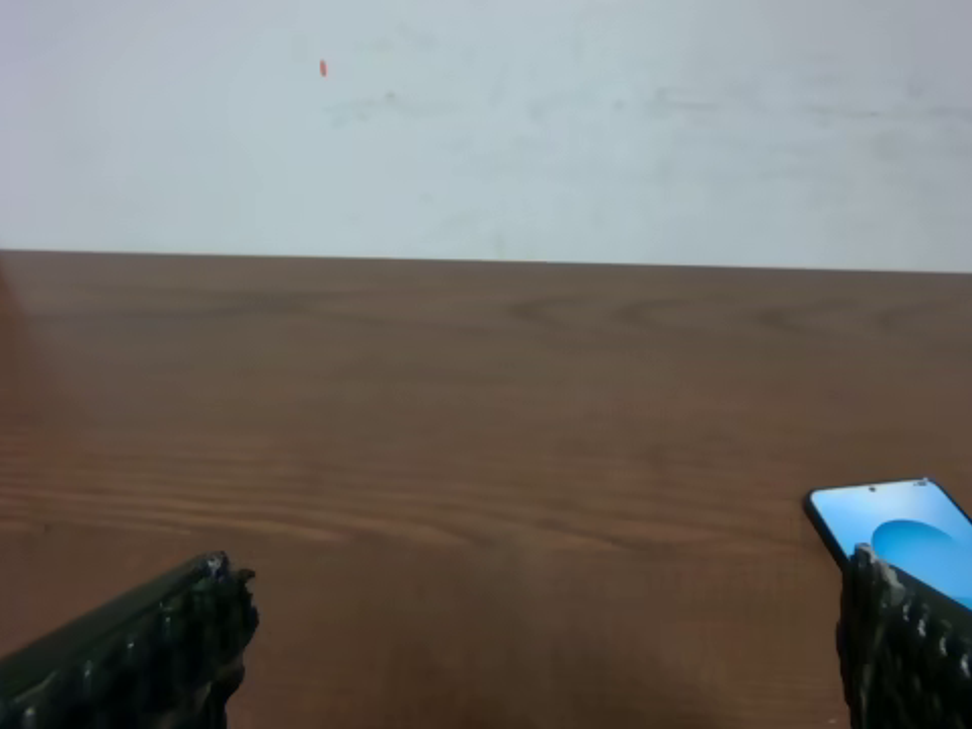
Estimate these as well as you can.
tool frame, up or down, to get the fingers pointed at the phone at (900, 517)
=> down
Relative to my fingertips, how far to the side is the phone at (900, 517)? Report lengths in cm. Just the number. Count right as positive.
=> 17.4
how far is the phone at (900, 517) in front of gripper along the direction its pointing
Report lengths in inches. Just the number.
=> 7.5
